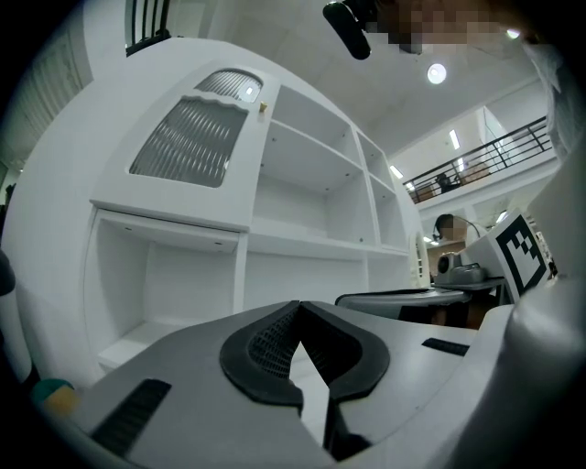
How far is the spot at pixel column 319, row 361 located from the spot at pixel column 296, row 199 (cm)? -> 56.4
How far back from the lens is the spot at pixel column 255, row 152 (cm)? -> 24.8
is the spot at pixel column 196, row 160 behind the spot at pixel column 233, row 329 depth-wise -> yes
Can you tell how far the spot at pixel column 274, row 296 is from the camera (cm)? -> 45.0
Would you say the spot at pixel column 319, row 361 is behind the spot at pixel column 395, row 218, depth-wise, from the camera's view? -> no
In this picture, how far from the camera is the spot at pixel column 296, row 199 (cm)? -> 58.8
